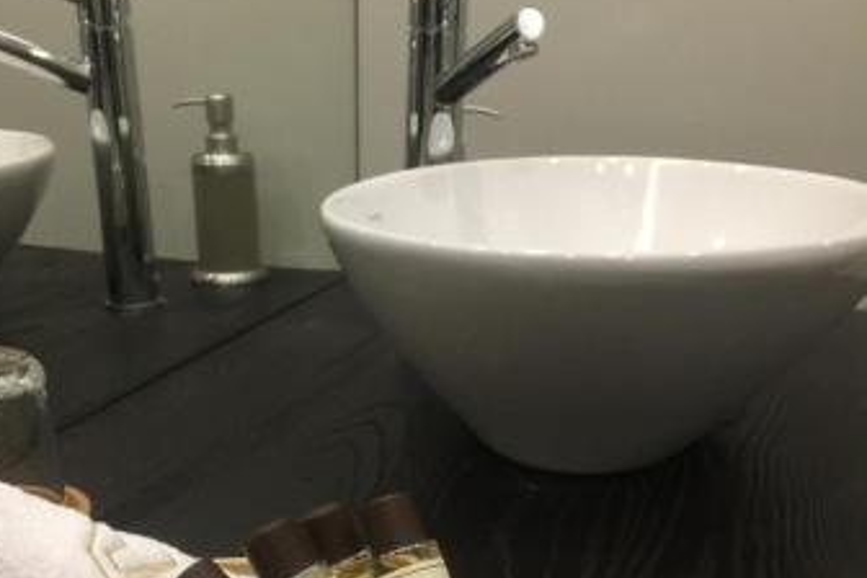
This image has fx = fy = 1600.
Q: Tell me how far into the scene the soap dispenser at pixel 225,202 sits, measured from the camera.
(A) 2.8 meters (B) 1.3 meters
A: B
